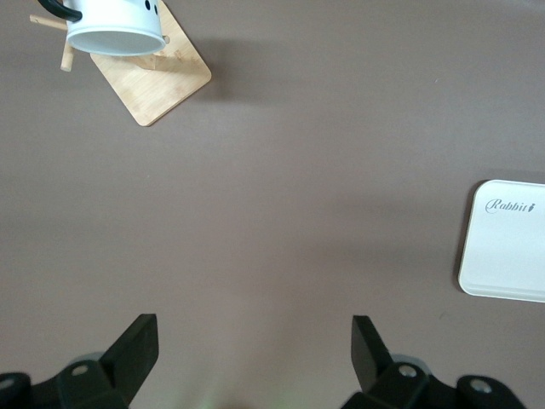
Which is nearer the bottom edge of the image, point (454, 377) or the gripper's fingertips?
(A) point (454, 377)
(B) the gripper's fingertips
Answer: (A) point (454, 377)
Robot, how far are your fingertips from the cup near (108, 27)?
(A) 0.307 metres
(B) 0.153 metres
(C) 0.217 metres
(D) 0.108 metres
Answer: (A) 0.307 metres
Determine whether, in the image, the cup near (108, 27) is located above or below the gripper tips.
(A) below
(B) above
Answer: (B) above
